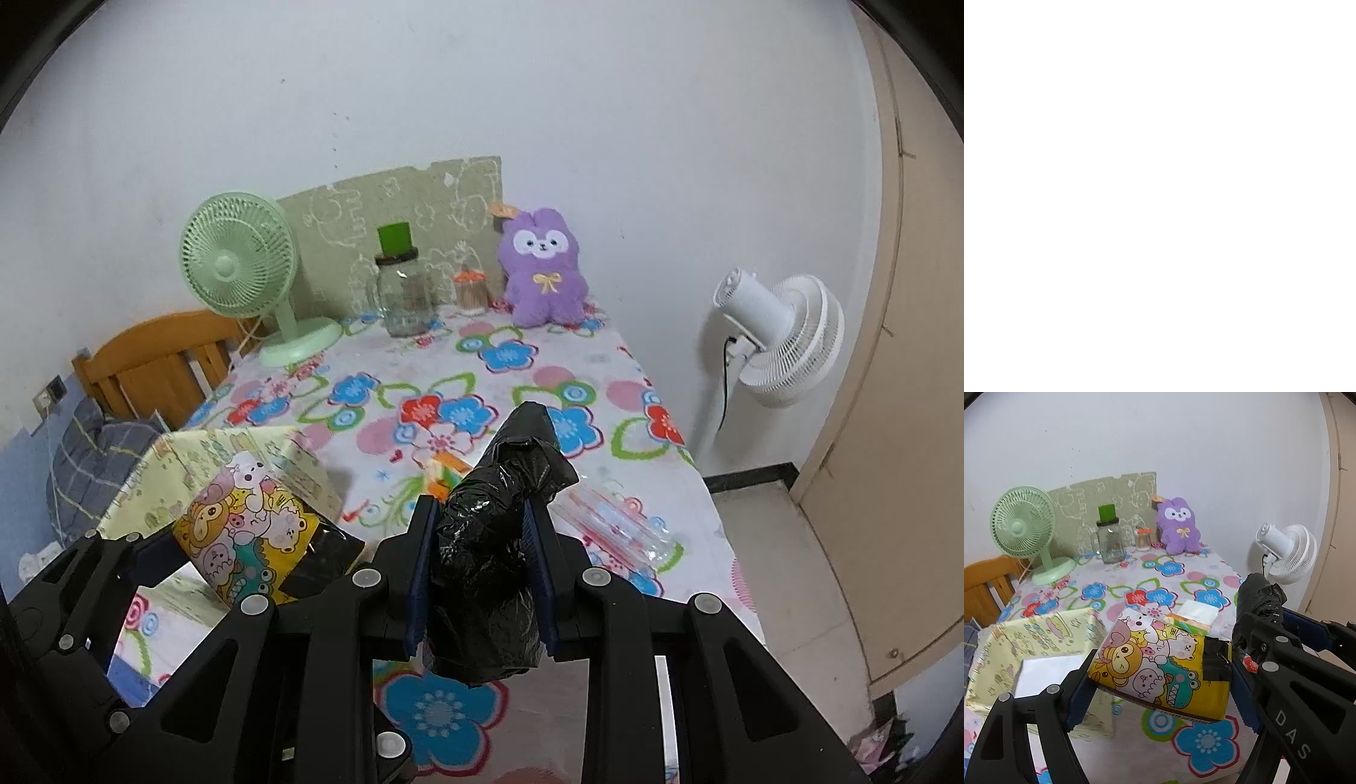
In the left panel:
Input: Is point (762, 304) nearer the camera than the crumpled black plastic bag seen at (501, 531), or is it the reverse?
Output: the crumpled black plastic bag seen at (501, 531)
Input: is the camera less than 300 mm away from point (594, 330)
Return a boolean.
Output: false
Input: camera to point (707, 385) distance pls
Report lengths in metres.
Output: 0.825 m
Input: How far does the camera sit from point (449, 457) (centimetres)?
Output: 29.4 cm
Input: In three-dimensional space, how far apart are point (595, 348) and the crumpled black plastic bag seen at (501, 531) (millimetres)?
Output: 462 mm
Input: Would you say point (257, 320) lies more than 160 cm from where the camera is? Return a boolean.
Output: false
